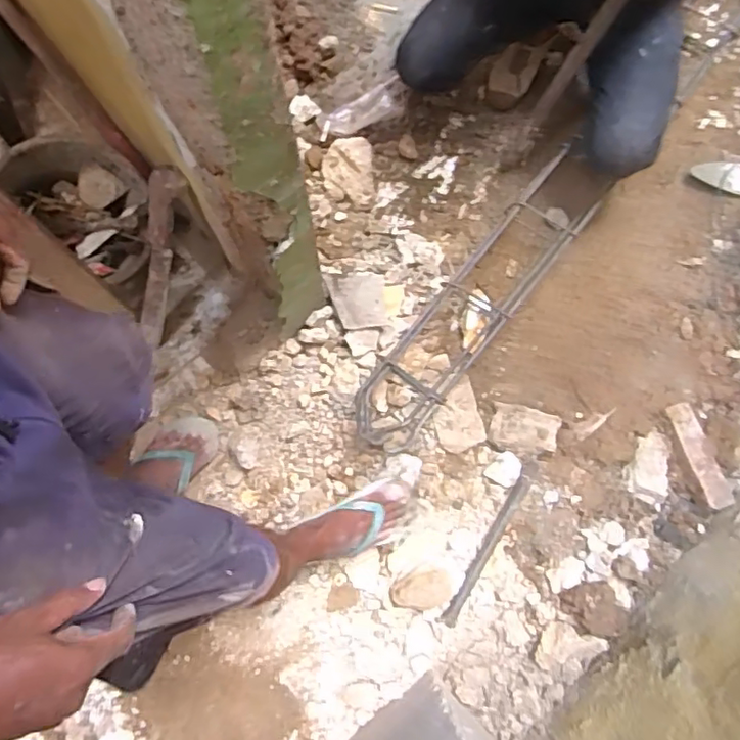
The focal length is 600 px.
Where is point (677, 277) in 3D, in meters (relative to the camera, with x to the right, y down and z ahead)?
(0.658, -0.198, 1.294)

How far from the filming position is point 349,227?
4.393ft

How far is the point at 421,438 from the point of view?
1.169 m

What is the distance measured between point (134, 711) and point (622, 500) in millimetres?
989

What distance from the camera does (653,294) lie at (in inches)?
50.49

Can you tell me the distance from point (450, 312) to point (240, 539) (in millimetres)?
763

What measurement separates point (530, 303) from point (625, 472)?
0.397 m

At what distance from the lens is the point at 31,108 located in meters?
1.421

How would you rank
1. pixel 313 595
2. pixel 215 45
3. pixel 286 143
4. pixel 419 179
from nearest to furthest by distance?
pixel 215 45, pixel 286 143, pixel 313 595, pixel 419 179

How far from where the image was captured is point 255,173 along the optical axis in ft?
2.196

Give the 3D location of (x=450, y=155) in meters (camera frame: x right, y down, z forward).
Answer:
(0.185, -0.494, 1.393)

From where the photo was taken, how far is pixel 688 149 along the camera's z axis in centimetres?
139.8

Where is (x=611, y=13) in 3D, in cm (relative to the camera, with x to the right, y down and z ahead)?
(40.4, -59.6, 101.1)

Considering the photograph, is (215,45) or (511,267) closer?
(215,45)

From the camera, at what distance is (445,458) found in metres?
1.163

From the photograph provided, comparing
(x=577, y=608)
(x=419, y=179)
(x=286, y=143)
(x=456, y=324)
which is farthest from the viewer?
(x=419, y=179)

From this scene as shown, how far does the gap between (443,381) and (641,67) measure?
0.683m

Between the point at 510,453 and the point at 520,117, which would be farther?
the point at 520,117

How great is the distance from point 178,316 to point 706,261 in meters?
1.143

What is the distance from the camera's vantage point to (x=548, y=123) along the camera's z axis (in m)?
1.430

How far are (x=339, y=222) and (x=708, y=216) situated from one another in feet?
2.697

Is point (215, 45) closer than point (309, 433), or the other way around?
point (215, 45)

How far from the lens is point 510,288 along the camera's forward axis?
1299mm
